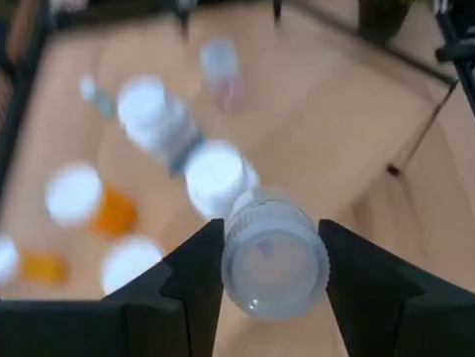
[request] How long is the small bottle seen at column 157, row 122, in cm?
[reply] Roughly 7.7 centimeters.
